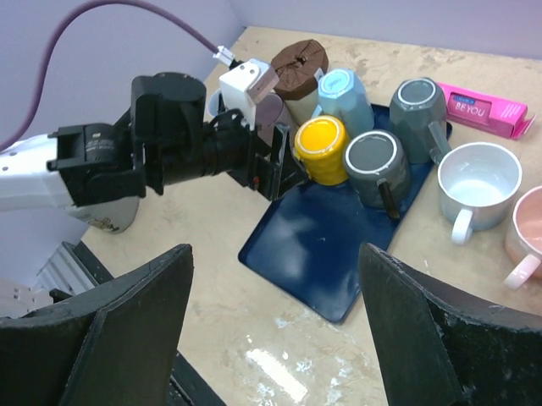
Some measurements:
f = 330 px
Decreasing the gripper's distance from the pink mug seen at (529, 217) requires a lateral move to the right.
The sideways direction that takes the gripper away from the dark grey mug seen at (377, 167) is left.
